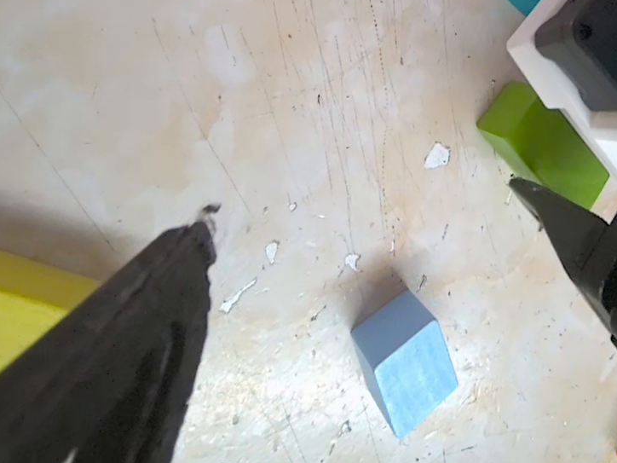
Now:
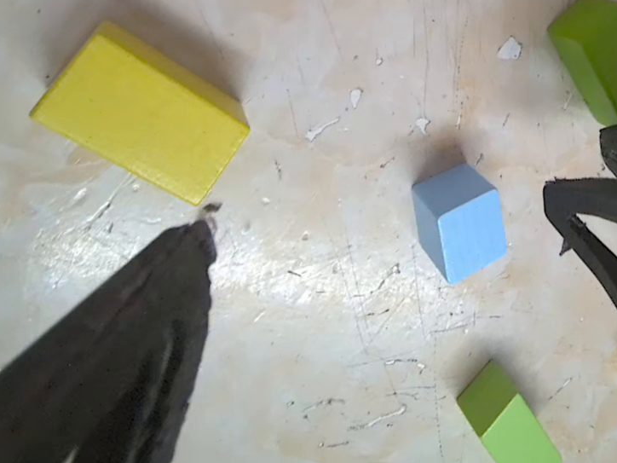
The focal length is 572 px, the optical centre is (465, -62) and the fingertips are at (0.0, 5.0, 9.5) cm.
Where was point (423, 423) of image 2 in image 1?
out of view
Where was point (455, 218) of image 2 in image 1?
[395, 363]
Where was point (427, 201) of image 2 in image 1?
[365, 348]
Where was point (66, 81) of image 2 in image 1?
out of view
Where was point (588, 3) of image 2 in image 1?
[515, 88]
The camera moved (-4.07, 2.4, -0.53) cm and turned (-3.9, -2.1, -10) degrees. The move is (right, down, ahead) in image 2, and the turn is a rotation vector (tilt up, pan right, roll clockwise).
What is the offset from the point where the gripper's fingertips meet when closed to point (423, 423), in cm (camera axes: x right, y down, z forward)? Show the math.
In image 1: out of view, so can't triangulate
Estimated depth ≈ 27.1 cm
Right of the camera ≈ -2.0 cm
Down from the camera ≈ 21.6 cm
From the fingertips = (right, down, depth) - fingertips = (-2.0, 21.6, 27.1) - (0.0, 5.0, 9.5) = (-2.0, 16.6, 17.6) cm
Between the fingers? no
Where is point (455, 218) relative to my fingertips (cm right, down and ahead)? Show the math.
In image 1: (395, 363)
Lens distortion: small
With the camera's turn undone = (395, 363) rotated by (3.9, 2.1, 10) degrees = (353, 288)
Shift in x = 353 - 455 = -102 px
Pixels from centre = 353 - 465 = -112 px
Depth = (focal length * move right - pixels from centre * move ahead) / shift = (572 * (-4.07) - (-112) * (-0.53)) / (-102) = (-2328.04 - 59.36) / (-102) = -2387.4 / (-102) = 23.4 cm
Right of the camera ≈ -0.4 cm
Down from the camera ≈ 10.7 cm
From the fingertips = (right, down, depth) - fingertips = (-0.4, 10.7, 23.4) - (0.0, 5.0, 9.5) = (-0.4, 5.7, 13.9) cm
Between the fingers? no
